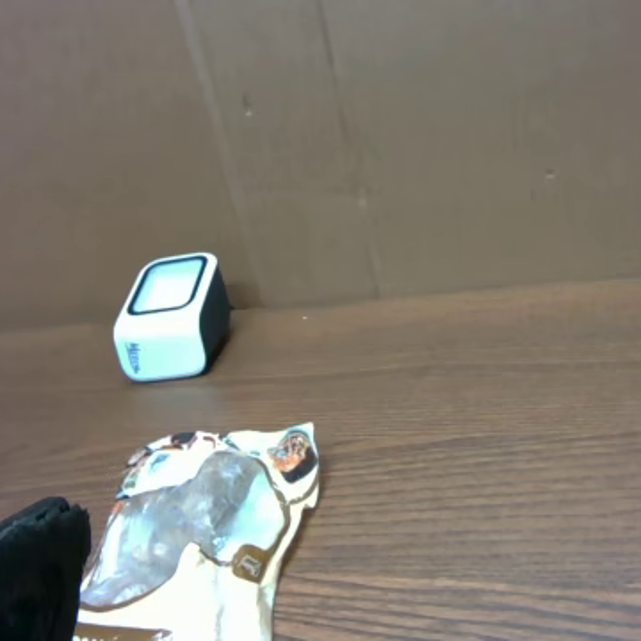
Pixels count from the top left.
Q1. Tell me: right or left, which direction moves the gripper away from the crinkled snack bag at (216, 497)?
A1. right

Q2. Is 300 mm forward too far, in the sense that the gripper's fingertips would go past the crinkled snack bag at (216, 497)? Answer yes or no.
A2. yes

